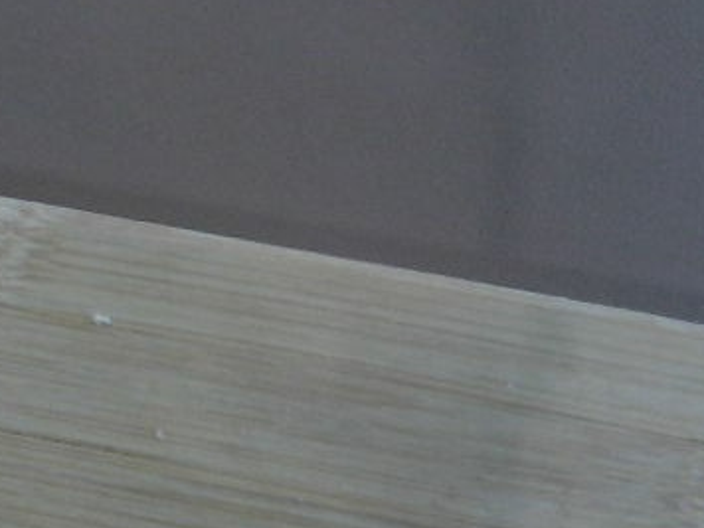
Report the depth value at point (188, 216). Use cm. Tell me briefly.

The depth at point (188, 216) is 18.6 cm.

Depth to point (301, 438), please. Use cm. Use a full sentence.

From where the picture was taken, point (301, 438) is about 17.0 cm away.

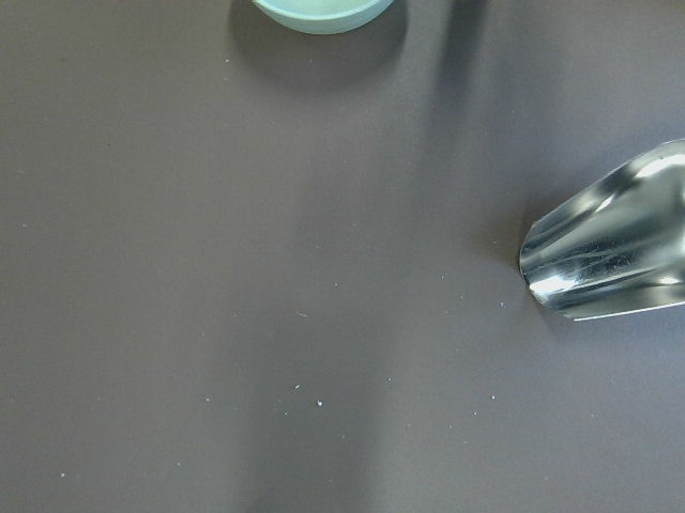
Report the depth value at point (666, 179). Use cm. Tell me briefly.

The depth at point (666, 179) is 30.6 cm.

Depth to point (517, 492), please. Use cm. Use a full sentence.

From where the picture was taken, point (517, 492) is about 32.7 cm away.

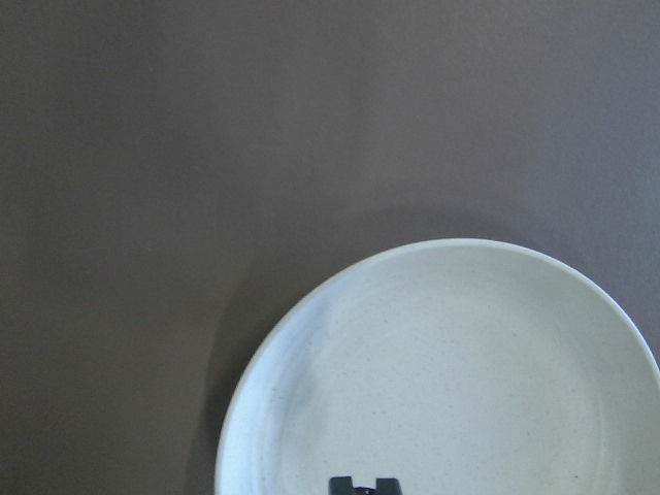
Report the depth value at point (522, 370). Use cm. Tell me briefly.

The depth at point (522, 370) is 22.2 cm.

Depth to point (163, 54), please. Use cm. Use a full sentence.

From where the picture was taken, point (163, 54) is about 20.7 cm away.

